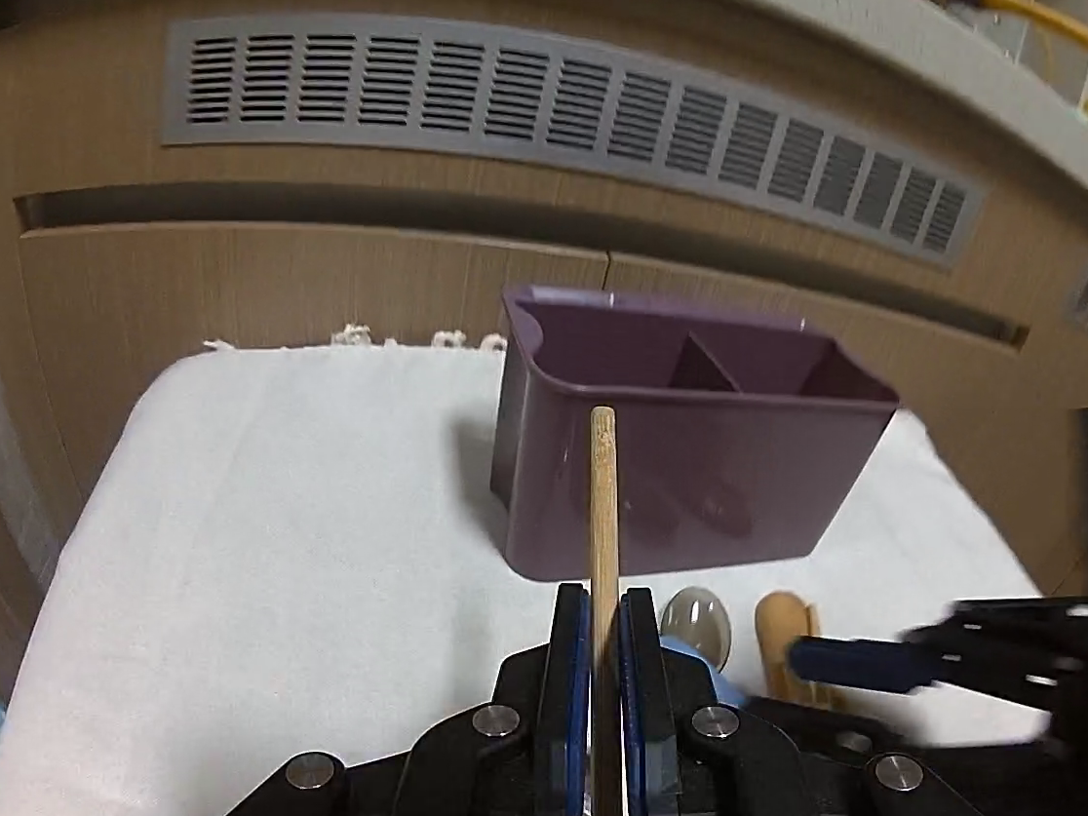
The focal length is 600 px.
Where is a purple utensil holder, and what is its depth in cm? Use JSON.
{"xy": [746, 423], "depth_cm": 23.7}
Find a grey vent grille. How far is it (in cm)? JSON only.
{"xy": [367, 80], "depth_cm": 27.2}
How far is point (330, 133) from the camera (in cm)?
28.5
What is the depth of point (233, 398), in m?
0.306
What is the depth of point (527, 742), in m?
0.077
